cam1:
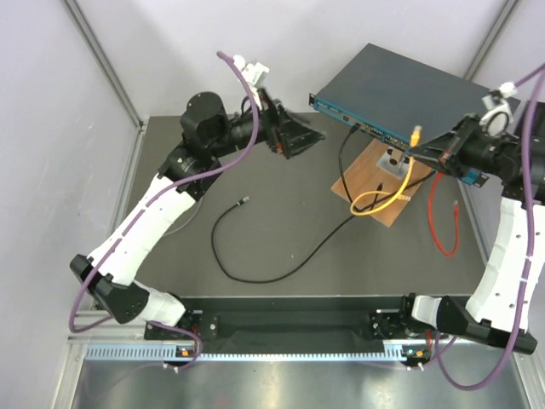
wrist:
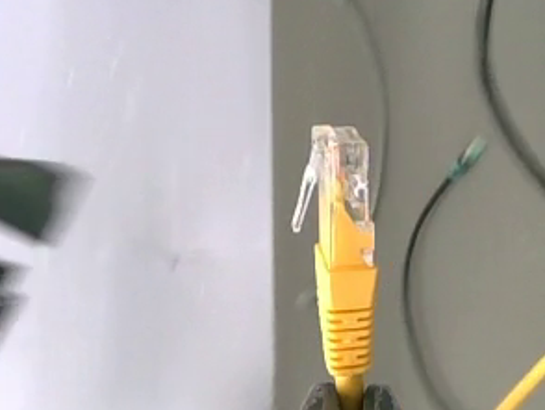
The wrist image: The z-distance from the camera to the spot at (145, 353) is 1014 mm.
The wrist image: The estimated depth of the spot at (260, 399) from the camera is 1090 mm.
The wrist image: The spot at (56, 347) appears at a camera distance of 958 mm.
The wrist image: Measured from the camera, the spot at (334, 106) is 916 mm away.
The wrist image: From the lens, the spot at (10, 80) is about 961 mm away.
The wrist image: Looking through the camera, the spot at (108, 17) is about 1029 mm away.
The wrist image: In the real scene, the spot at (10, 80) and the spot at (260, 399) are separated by 549 mm, point to point.
